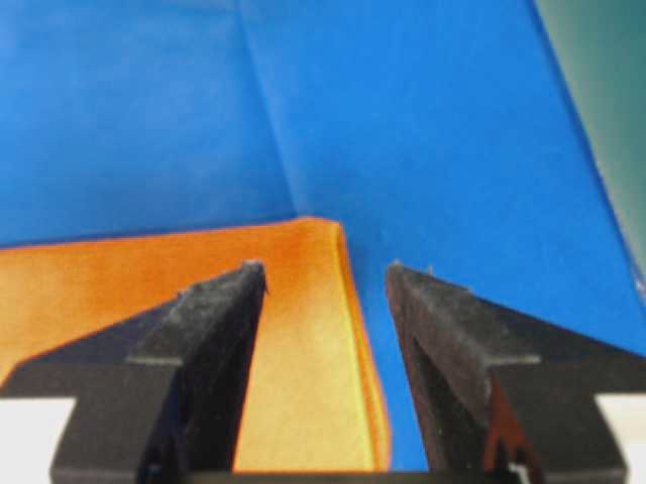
What distance is there between the surface at (595, 322) and the surface at (415, 252), in centimeters? Answer: 9.8
From the camera's point of view, which is nearer: the surface at (605, 161) or the surface at (328, 393)? Answer: surface at (328, 393)
depth check: the surface at (125, 155) beyond the surface at (543, 129)? Answer: No.
Camera distance of the surface at (415, 252), in centimeters? Answer: 32.5
